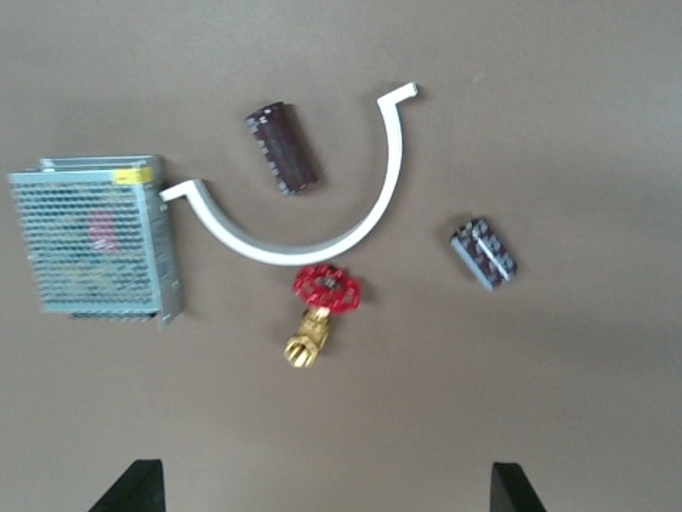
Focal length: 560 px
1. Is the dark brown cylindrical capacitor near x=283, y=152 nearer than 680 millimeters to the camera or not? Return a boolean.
True
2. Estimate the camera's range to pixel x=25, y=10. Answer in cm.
I'd say 41.6 centimeters.
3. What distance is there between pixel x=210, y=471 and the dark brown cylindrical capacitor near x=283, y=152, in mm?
I get 309 millimeters.
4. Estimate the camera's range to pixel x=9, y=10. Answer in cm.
Estimated at 41.8 centimeters.
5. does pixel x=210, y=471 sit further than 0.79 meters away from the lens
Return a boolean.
False
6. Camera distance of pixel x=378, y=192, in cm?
Depth: 41.8 centimeters.
